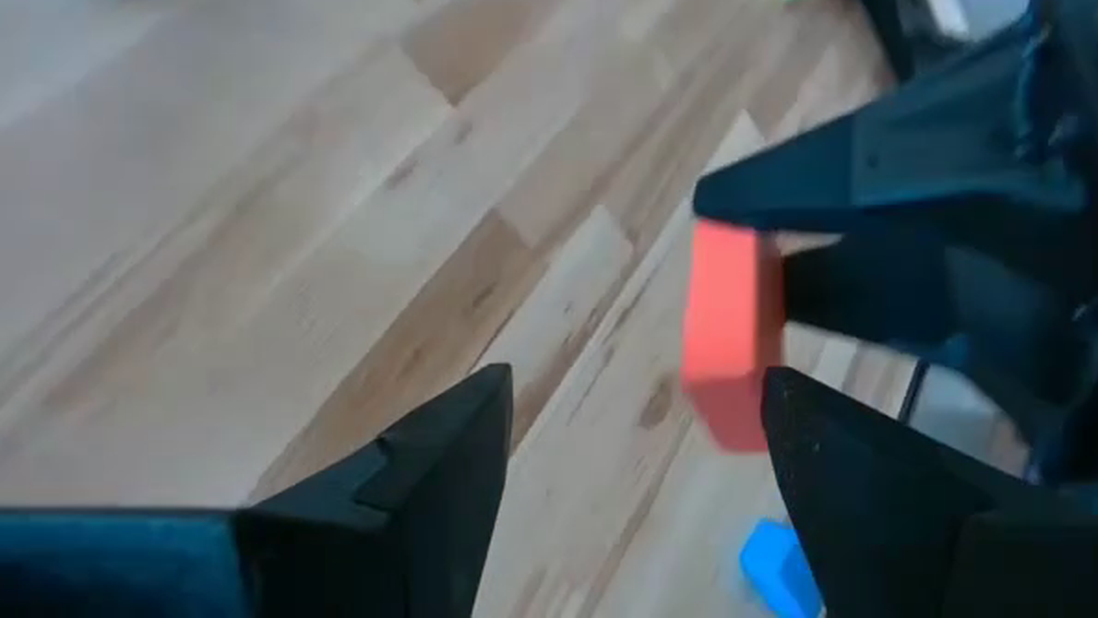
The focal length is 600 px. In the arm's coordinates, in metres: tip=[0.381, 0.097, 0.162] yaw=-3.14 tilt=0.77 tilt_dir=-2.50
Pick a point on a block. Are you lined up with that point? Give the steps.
Block: at (724, 360)
Going straight down, the gripper lands at: (362, 364)
Gap right in the image: about 0.014 m
Gap up in the image: about 0.006 m
Image right, in the arm's axes = (cos(yaw), sin(yaw)) = (cos(-3.14), sin(-3.14)) = (-1.000, -0.002)
Image up, in the arm's axes = (-sin(yaw), cos(yaw)) = (0.002, -1.000)
Move = gap right * image right + gap up * image up = 0.014 * (-1.000, -0.002) + 0.006 * (0.002, -1.000) = (-0.014, -0.006) m
New position = tip + move = (0.381, 0.097) + (-0.014, -0.006) = (0.367, 0.091) m
Length of the move = sqrt((-0.014)^2 + (-0.006)^2) = 0.015 m
Lined up (within 0.02 m)? 0.015 < 0.02, so yes
